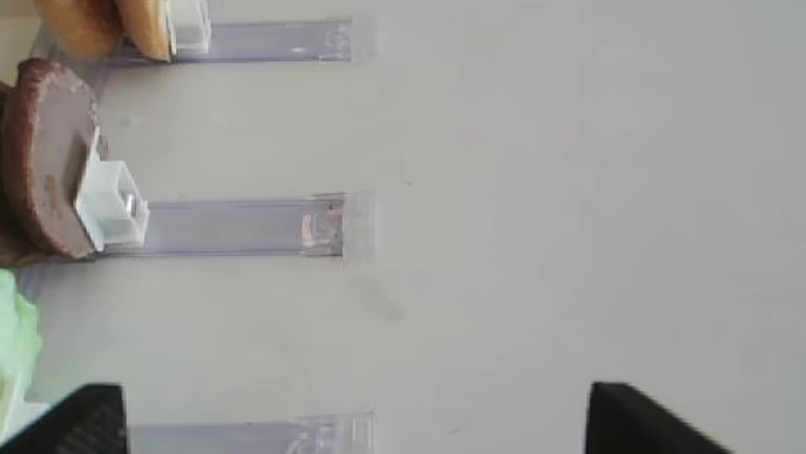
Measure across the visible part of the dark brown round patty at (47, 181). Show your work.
Actual size ≈ 8.0 cm
Opposite edges: (46, 247), (51, 61)
Apparent size = √((51 - 46)² + (247 - 61)²) = 186 px
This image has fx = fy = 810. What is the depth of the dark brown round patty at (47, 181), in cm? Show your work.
Distance from the camera = focal length · actual size / apparent size = 810 · 8.0 / 186 = 34.8 cm
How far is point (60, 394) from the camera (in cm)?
36.0
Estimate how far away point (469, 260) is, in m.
0.394
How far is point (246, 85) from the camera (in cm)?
47.8
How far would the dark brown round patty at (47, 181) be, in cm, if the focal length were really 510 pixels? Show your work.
Distance from the camera = focal length · actual size / apparent size = 510 · 8.0 / 186 = 21.9 cm
